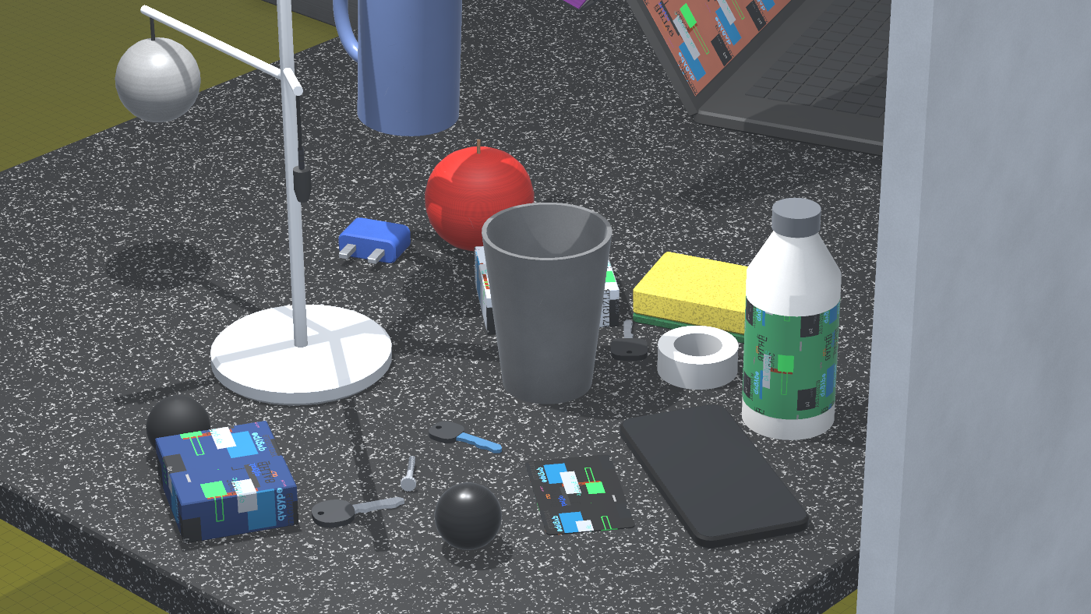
0.039 m: is the box at x=226, y=481 wider than that? Return a boolean.
Answer: True
What is the distance between the camera and the ball at x=176, y=418, in m?
Answer: About 1.74 m.
Camera-to-box at x=226, y=481 range, in m?
Answer: About 1.69 m.
